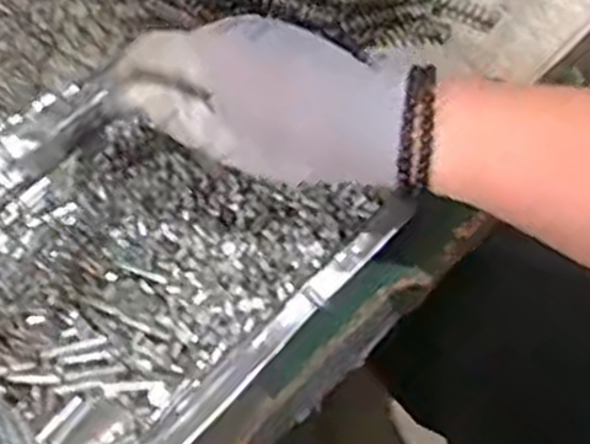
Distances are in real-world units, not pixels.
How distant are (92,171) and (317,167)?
143 millimetres

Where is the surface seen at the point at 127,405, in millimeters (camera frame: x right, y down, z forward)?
(-76, 83, 430)

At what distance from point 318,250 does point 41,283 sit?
13.8 cm

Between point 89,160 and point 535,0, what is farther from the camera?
point 535,0

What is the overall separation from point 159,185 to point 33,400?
131 millimetres

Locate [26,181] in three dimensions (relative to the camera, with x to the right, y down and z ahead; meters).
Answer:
(-0.141, -0.021, 0.488)

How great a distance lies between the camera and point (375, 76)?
1.410ft

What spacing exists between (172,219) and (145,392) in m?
0.098

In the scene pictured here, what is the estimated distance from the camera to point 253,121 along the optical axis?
421 millimetres

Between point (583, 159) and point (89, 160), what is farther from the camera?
point (89, 160)

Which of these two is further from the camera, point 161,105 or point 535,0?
point 535,0

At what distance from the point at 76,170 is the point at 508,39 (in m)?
0.271

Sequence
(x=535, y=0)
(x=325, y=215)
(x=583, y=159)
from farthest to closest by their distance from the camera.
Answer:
(x=535, y=0)
(x=325, y=215)
(x=583, y=159)

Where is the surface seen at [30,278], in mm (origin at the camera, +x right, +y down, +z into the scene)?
(-130, 28, 462)

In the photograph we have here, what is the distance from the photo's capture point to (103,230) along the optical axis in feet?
1.590

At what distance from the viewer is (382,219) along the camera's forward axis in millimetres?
463

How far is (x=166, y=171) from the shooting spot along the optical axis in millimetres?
503

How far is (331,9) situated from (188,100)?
0.448 feet

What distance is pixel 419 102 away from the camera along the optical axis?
413mm

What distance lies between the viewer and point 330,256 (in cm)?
46.9

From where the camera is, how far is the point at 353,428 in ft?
3.304

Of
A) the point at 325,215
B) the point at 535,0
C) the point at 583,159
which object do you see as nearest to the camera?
the point at 583,159

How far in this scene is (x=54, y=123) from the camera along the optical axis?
50.2 centimetres
